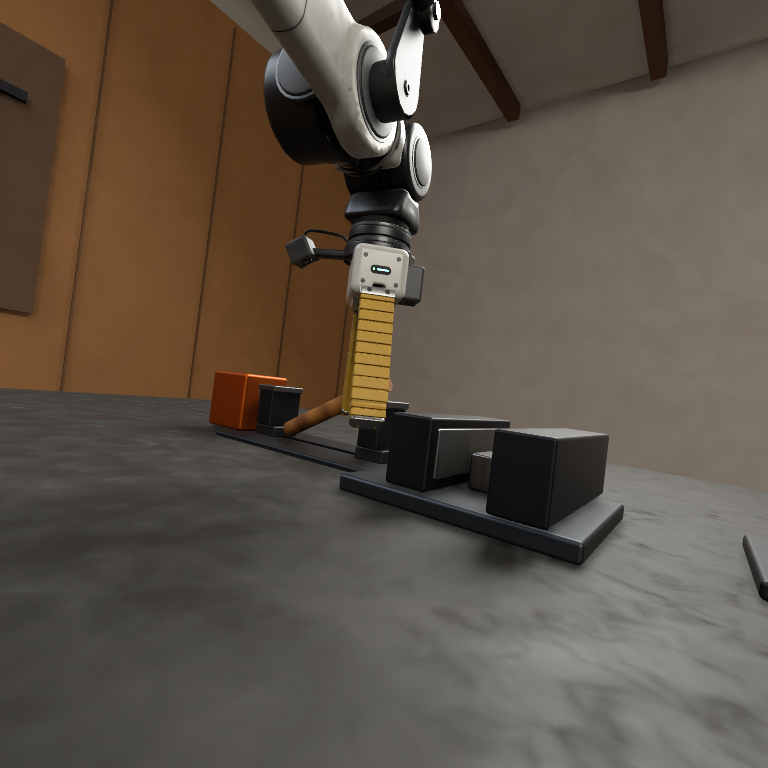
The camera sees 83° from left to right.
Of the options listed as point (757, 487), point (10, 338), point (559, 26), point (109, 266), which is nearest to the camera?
point (10, 338)

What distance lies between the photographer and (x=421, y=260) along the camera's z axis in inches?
205.43

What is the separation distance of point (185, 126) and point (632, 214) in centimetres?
376.4

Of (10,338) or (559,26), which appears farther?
(559,26)

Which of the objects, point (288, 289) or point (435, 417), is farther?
point (288, 289)

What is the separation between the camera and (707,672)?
0.641ft

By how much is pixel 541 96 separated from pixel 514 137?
0.423 metres

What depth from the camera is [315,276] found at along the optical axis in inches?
162.94

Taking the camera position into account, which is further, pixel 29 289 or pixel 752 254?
pixel 752 254

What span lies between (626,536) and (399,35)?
1.508 ft

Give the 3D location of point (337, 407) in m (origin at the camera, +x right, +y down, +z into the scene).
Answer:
(-0.071, 0.036, 0.659)

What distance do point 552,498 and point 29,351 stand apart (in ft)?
9.980

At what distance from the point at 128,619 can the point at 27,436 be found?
1.589 feet

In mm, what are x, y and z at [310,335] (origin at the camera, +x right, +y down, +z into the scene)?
(-711, -469, 4154)

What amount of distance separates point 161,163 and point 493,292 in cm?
323.0

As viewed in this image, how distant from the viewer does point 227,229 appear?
11.036ft

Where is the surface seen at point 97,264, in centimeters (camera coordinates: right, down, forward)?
(-179.1, -74.7, 268.3)

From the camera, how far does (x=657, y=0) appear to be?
3063 mm

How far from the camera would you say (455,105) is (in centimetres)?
463.6

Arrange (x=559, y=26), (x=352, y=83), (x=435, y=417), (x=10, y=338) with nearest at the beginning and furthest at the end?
(x=352, y=83) → (x=435, y=417) → (x=10, y=338) → (x=559, y=26)

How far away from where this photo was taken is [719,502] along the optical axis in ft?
2.155

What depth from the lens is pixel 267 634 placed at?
0.184 metres

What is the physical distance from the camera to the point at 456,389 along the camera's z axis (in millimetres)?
4795
